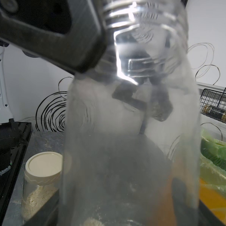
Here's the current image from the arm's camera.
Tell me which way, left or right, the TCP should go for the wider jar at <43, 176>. left
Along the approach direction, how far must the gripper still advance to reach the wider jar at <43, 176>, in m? 0.11 m
